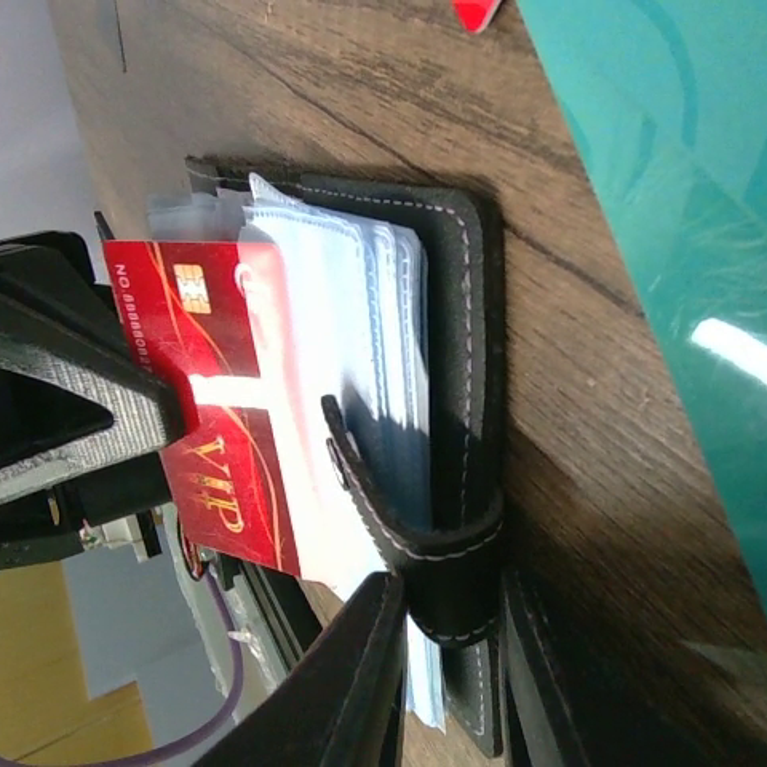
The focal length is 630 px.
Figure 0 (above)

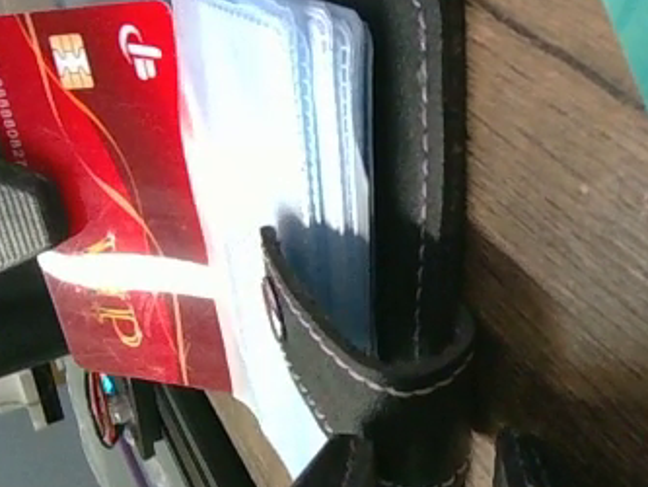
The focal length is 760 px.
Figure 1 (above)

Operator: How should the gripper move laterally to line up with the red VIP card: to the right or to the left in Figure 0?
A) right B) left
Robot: B) left
